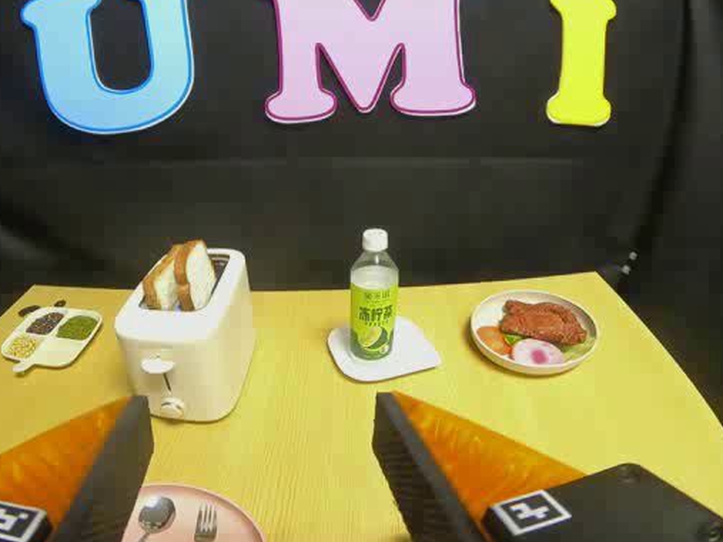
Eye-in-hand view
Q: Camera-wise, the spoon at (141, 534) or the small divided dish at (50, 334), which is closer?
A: spoon
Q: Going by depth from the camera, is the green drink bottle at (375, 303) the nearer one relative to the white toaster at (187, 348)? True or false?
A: False.
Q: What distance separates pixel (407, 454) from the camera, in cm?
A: 11.7
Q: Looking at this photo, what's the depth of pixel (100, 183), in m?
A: 0.715
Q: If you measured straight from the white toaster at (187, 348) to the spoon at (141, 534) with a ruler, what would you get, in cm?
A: 23.6
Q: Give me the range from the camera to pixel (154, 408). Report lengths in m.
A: 0.509
